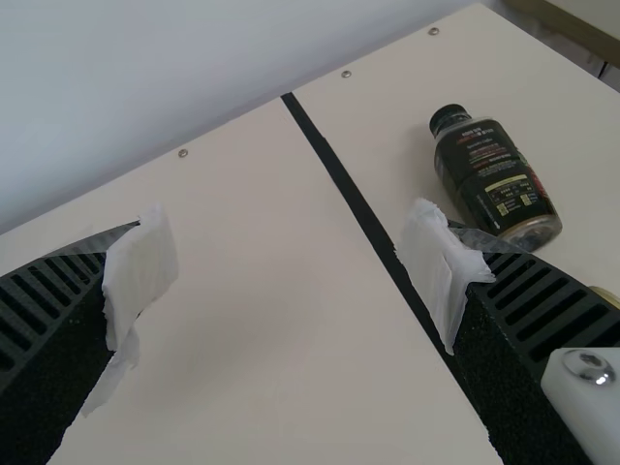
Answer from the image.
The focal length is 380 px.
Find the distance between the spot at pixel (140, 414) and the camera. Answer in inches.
14.2
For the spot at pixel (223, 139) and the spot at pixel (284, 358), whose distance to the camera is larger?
spot at pixel (223, 139)
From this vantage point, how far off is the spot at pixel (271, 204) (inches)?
17.7
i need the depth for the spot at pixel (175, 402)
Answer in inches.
14.1
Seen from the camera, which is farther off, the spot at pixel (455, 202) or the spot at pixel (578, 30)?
spot at pixel (578, 30)
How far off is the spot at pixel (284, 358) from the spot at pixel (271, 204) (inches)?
7.1
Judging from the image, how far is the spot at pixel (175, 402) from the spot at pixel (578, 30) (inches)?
26.3
